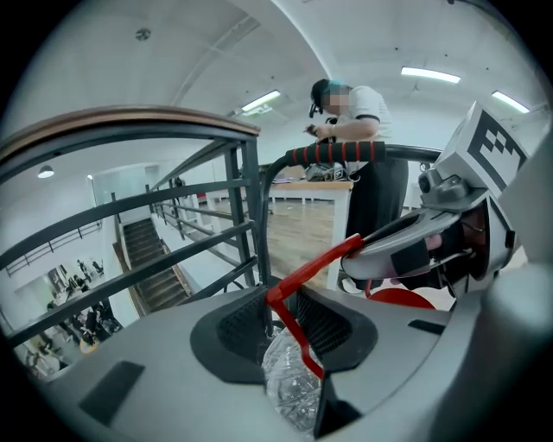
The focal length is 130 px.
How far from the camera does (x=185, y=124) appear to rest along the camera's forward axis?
264mm

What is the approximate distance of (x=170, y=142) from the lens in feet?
12.551

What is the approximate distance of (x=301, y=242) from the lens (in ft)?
5.461

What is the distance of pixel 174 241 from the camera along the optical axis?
6.987 ft

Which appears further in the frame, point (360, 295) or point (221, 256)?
point (221, 256)

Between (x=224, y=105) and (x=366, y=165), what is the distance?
4.895m

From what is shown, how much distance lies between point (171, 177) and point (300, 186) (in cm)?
156.4

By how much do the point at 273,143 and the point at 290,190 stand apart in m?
4.636

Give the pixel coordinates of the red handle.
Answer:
[315, 263]

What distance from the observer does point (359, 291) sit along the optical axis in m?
0.806

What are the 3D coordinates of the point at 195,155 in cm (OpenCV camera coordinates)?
(-58.2, -44.5, 73.5)

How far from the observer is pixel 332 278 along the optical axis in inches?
27.44

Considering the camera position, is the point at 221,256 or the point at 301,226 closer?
the point at 221,256

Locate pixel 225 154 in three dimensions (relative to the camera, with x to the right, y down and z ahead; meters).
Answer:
(-0.275, -0.332, 0.571)

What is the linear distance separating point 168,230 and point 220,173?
3.932 meters

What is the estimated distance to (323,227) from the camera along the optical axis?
6.908ft

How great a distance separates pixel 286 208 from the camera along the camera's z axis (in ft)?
11.602

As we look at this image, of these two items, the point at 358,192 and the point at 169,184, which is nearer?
the point at 358,192
